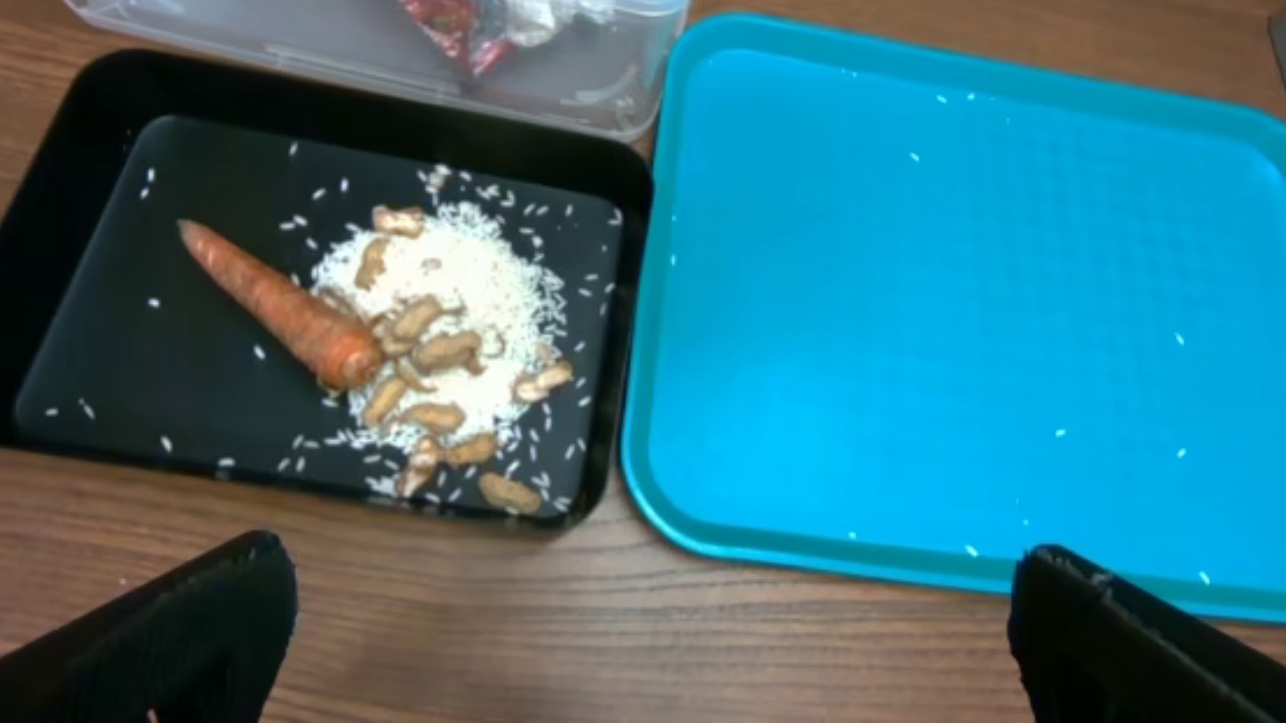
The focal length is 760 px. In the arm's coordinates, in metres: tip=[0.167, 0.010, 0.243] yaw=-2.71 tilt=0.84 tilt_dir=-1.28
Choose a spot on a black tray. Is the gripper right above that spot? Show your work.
Black tray: at (196, 119)
Where the gripper would land: (564, 596)
Offset right in the picture ~ -0.195 m
Offset up in the picture ~ 0.221 m
Picture right, in the arm's axes = (cos(yaw), sin(yaw)) = (cos(-2.71), sin(-2.71)) = (-0.908, -0.418)
Picture up, in the arm's axes = (-sin(yaw), cos(yaw)) = (0.418, -0.908)
Move = offset right * picture right + offset up * picture up = -0.195 * (-0.908, -0.418) + 0.221 * (0.418, -0.908) = (0.269, -0.119) m
Goal = tip + move = (0.167, 0.010) + (0.269, -0.119) = (0.436, -0.109) m
Length of the move = sqrt(0.269**2 + (-0.119)**2) = 0.294 m
Lined up (within 0.02 m)? 0.294 >= 0.02, so no
